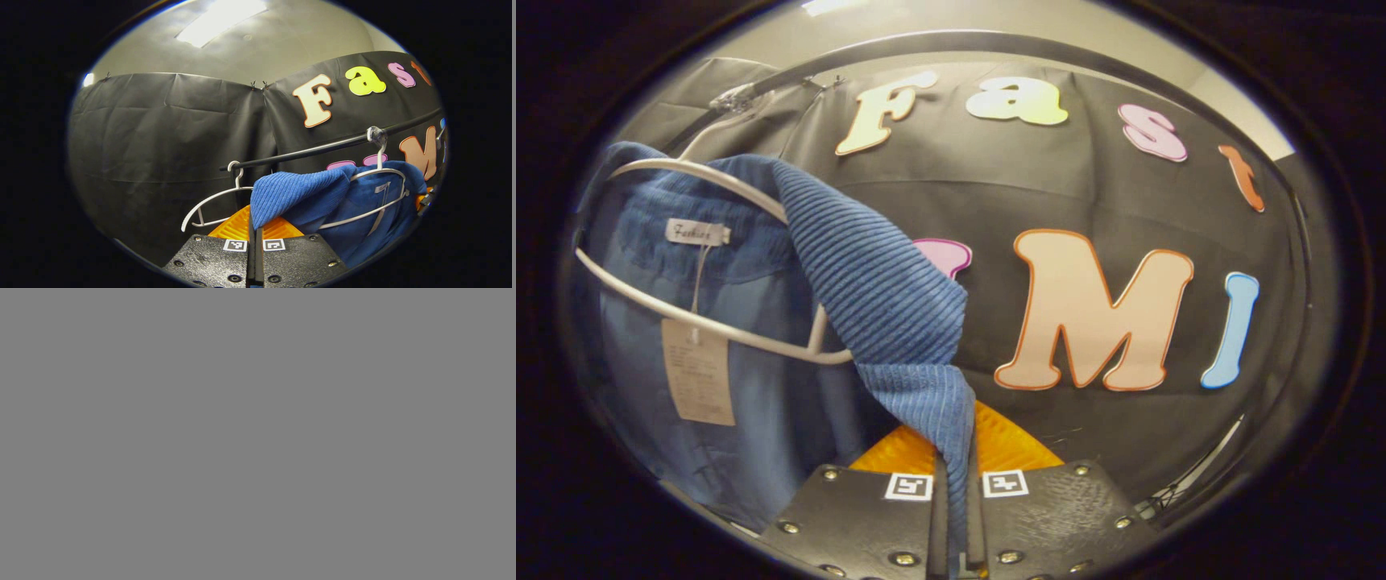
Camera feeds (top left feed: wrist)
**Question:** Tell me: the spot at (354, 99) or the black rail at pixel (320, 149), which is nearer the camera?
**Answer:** The black rail at pixel (320, 149)

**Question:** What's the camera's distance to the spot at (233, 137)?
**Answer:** 0.567 m

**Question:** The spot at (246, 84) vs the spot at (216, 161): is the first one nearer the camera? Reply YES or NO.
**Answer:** NO

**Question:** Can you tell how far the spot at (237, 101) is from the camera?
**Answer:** 0.652 m

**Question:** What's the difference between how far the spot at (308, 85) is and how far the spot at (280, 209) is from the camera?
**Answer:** 0.465 m

